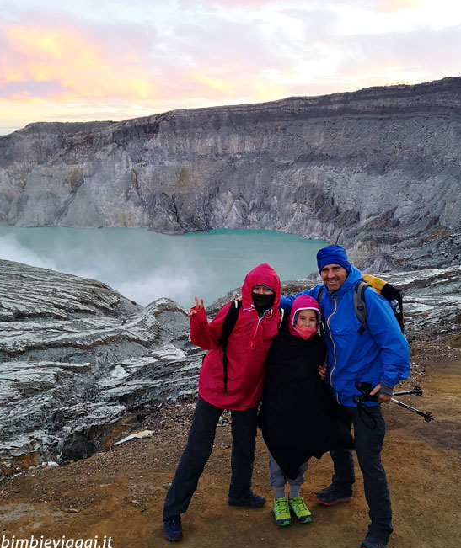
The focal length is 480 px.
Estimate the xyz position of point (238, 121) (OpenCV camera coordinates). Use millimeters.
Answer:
(1013, -18334, 57398)

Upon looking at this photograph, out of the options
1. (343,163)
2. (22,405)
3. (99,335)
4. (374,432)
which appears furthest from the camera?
(343,163)

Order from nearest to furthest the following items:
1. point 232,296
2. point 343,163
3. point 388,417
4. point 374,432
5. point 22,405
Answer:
point 374,432
point 388,417
point 22,405
point 232,296
point 343,163

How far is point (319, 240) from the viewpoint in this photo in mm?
48542

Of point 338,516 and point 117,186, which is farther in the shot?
point 117,186

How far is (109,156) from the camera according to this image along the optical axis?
60827 millimetres

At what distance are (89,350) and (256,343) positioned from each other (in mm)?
11374

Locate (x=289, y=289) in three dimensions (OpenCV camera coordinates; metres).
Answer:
(2.79, 0.71, 22.62)

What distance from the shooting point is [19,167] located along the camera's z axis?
6557cm

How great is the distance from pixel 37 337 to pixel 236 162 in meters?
46.3

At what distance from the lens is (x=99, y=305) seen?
1928 centimetres

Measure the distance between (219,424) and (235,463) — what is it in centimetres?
296

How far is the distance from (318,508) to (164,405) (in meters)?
5.52

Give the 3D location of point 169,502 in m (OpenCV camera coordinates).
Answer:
(-0.53, 2.02, 4.22)

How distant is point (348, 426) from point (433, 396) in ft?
12.4

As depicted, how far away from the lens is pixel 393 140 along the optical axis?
47412 mm

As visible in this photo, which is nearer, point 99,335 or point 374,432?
point 374,432

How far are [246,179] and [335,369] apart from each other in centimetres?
5393

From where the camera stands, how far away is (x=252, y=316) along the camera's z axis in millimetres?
4047

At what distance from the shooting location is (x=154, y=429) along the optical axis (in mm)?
8000

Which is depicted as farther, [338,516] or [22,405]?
[22,405]

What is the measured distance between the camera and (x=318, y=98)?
52731 mm

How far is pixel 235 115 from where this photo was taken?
5734 centimetres
